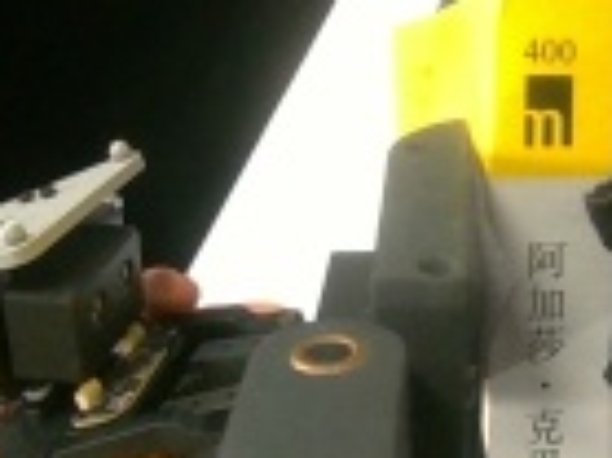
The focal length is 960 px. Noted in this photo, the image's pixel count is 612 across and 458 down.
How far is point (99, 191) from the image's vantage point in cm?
27.1

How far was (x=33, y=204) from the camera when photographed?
0.896ft

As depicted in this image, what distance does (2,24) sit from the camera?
1282mm

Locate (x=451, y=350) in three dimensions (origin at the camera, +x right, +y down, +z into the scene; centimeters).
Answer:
(1.2, 1.0, 7.7)

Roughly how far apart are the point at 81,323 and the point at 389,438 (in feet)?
0.693

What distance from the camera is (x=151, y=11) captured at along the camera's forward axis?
1.372m

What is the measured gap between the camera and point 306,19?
4.892 feet

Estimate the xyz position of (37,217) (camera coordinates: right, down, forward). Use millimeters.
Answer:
(-68, -4, 263)

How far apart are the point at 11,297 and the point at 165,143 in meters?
1.179

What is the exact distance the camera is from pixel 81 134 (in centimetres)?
136.3

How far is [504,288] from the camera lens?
106mm

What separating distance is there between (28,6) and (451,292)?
4.284ft

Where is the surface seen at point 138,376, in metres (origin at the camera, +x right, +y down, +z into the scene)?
(-0.045, 0.040, 0.282)

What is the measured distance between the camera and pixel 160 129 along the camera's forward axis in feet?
4.638

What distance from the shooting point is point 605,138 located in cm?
10.3
